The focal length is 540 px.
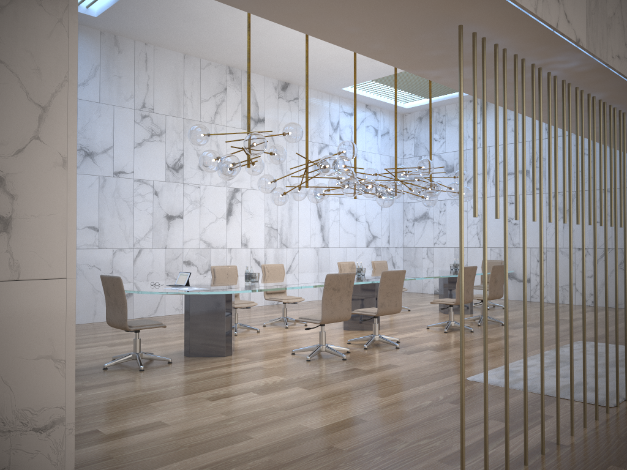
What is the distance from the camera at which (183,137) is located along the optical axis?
1042 centimetres

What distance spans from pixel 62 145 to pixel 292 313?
9519mm

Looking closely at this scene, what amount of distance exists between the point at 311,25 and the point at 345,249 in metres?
10.8

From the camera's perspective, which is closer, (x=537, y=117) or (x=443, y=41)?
(x=443, y=41)

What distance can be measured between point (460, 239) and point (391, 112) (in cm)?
1273

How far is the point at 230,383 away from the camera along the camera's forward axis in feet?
17.0

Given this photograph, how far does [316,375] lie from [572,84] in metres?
3.48

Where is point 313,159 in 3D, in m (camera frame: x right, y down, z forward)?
(-0.01, -1.79, 12.84)

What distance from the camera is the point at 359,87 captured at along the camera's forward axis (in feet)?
42.7

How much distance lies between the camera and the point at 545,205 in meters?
12.4

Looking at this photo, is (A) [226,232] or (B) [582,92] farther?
(A) [226,232]

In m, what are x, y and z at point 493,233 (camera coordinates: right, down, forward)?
(4.41, -0.04, 13.33)

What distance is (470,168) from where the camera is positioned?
13789 millimetres

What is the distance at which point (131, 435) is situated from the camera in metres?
3.76

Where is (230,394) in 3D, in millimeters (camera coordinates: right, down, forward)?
(-732, 1407, 4791)

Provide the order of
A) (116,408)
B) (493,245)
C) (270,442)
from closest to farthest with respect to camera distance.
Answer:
(270,442)
(116,408)
(493,245)

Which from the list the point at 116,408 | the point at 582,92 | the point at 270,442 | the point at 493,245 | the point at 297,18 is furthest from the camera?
the point at 493,245

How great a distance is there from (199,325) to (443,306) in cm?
559

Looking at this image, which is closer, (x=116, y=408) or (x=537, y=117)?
(x=116, y=408)

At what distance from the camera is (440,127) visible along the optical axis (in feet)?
47.4

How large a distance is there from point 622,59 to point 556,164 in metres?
0.91

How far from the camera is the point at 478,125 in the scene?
537 inches

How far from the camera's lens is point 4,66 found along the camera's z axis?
42.1 inches
